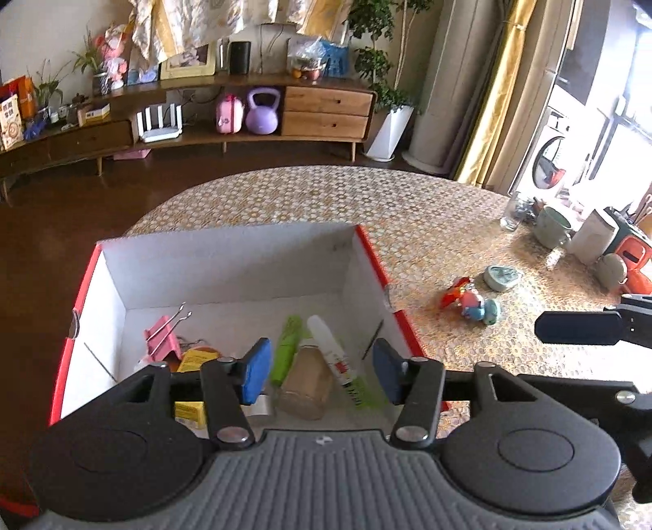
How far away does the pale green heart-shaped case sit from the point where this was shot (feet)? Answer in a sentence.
The pale green heart-shaped case is at a depth of 1.5ft.
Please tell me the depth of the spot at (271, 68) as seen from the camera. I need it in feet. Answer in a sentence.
The depth of the spot at (271, 68) is 5.1ft.
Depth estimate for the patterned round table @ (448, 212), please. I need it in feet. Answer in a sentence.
From where the picture was taken, the patterned round table @ (448, 212) is about 2.0ft away.
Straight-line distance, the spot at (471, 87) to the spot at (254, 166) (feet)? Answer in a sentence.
The segment joining the spot at (471, 87) and the spot at (254, 166) has a length of 4.6ft.
